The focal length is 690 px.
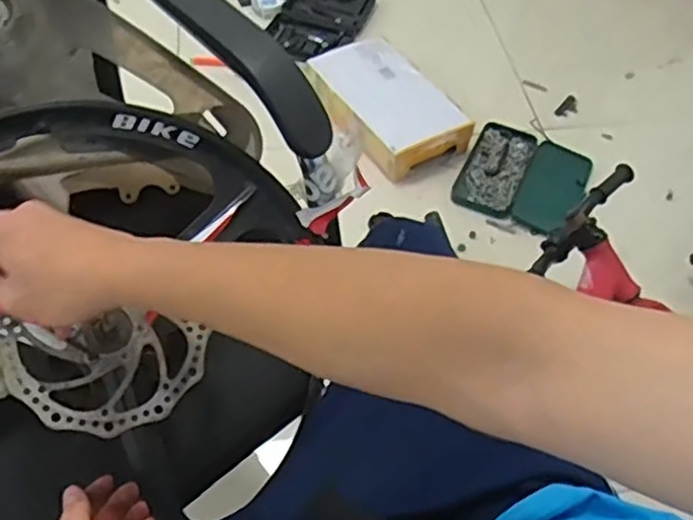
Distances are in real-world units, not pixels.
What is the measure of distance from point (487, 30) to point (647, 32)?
0.397 metres

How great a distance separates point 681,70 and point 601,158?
356mm

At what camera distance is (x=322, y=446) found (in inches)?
21.77

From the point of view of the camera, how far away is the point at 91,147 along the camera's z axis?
629mm

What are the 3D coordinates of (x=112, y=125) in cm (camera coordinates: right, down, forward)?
(-20.8, -12.0, 61.1)

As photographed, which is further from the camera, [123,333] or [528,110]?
[528,110]

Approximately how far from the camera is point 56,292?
0.399m

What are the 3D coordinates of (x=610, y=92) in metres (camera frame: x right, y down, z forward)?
(0.610, -0.386, 1.601)

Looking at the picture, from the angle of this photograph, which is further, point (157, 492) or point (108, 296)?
point (157, 492)

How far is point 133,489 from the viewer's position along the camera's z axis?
19.92 inches

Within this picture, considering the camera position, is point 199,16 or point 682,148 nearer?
point 199,16

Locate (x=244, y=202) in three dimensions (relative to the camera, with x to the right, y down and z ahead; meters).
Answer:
(-0.095, -0.054, 0.640)

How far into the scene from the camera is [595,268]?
105.2 centimetres

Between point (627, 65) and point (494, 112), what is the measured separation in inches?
13.11

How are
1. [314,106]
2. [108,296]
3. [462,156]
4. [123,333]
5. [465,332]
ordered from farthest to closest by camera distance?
[462,156]
[314,106]
[123,333]
[108,296]
[465,332]

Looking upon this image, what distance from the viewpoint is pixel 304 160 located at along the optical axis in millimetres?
612

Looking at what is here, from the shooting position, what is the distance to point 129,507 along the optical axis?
500 millimetres

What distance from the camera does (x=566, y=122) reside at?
5.174 ft

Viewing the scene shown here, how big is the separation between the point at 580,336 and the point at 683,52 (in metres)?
1.711

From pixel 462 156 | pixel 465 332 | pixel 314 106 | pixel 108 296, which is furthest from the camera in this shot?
pixel 462 156

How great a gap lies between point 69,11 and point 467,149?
97.8 centimetres

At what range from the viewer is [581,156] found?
1.499m

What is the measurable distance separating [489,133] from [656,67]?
1.624ft
